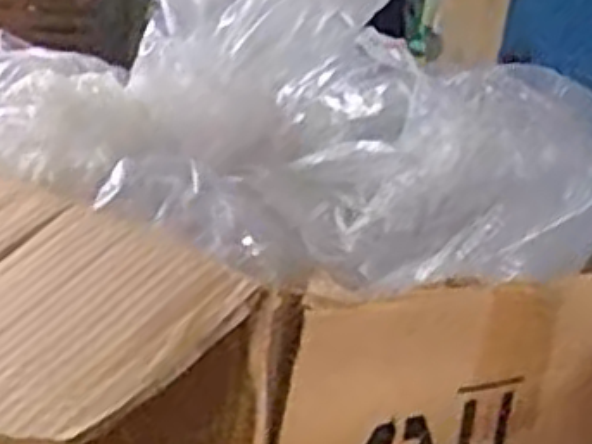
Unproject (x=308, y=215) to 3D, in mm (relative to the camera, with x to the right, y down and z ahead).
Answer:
(6, -4, 629)

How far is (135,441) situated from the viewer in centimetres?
52.3

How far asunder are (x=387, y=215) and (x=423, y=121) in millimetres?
100

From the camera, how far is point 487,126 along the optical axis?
61.4cm

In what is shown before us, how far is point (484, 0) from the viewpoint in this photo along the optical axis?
0.805 m

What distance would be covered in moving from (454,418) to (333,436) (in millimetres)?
76

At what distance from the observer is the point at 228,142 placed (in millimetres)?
683

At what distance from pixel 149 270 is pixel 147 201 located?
3.86 inches

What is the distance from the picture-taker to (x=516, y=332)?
0.579 meters

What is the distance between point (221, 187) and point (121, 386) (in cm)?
20.0

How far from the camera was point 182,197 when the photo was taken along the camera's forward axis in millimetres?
614

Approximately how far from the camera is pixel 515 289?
577 millimetres

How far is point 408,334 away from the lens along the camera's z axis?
1.720ft

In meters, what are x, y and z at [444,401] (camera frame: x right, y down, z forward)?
(0.071, 0.088, 0.556)

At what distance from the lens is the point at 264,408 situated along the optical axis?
0.496m

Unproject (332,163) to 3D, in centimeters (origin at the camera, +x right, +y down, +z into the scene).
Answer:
(1.9, -3.2, 61.6)
